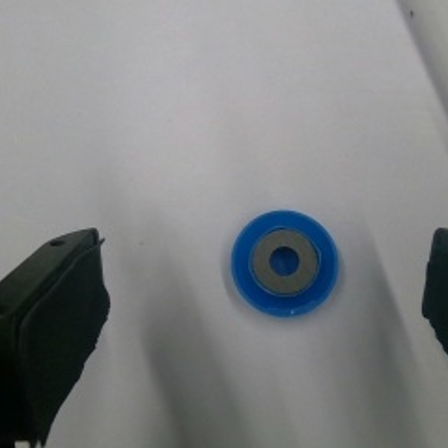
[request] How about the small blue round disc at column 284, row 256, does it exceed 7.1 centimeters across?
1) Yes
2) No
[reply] 2
